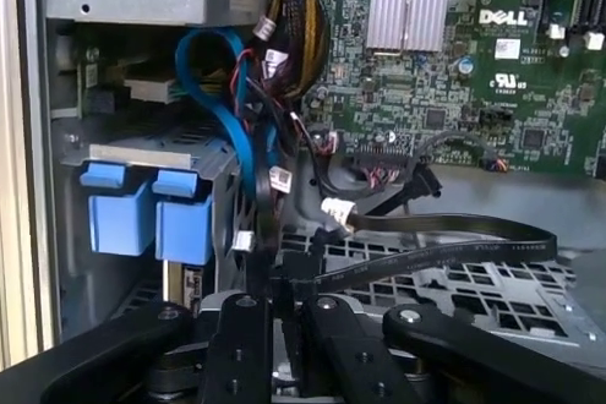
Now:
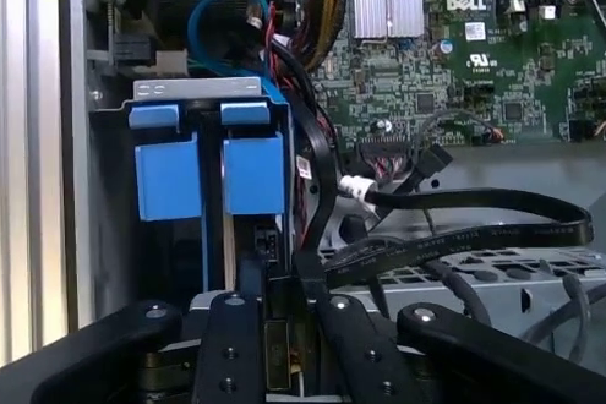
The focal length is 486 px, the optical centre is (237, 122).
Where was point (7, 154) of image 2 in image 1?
hidden
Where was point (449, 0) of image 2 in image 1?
[484, 12]
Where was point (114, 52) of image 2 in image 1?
[83, 106]
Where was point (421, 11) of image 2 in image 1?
[443, 25]
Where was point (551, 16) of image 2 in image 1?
[597, 46]
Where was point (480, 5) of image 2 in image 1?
[520, 20]
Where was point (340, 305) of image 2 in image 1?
on the gripper
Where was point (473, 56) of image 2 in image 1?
[499, 76]
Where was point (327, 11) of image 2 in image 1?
[308, 52]
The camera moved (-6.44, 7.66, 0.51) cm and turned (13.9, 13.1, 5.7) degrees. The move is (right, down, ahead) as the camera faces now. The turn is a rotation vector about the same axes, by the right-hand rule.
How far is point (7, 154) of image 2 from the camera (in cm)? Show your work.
In image 1: hidden, so can't triangulate
Depth by eye ≈ 31.6 cm
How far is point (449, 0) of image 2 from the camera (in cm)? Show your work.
In image 1: (484, 12)
Lens distortion: small
With the camera's turn undone = (484, 12) rotated by (-13.9, -13.1, -5.7) degrees = (347, 120)
Shift in y = 120 - 0 = 120 px
Pixels from centre = 120 - 122 = -2 px
Depth = (focal length * move down - pixels from centre * move ahead) / shift = (486 * 7.66 - (-2) * 0.51) / 120 = (3722.76 - (-1.02)) / 120 = 3723.78 / 120 = 31.0 cm
